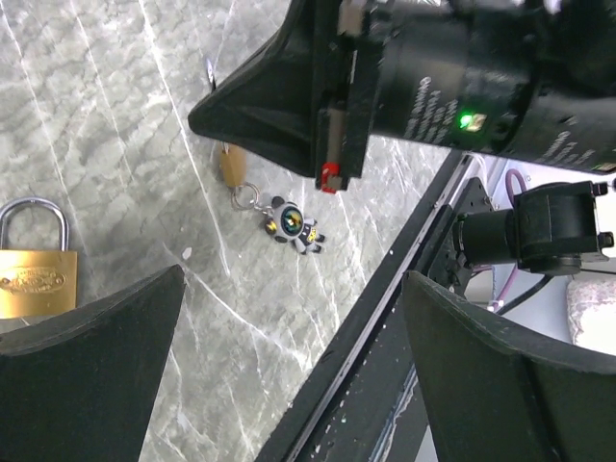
how far away is the silver shackle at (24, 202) from the gripper's fingertips in x, y and z? use centimeters and camera axes x right, y down, z forward, measuring from the fingertips.
Answer:
(-13.0, -3.3, 3.1)
Camera-frame coordinates of the brass padlock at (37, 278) (x right, y down, z forward), in centimeters?
Answer:
(-12.7, 2.1, 17.5)
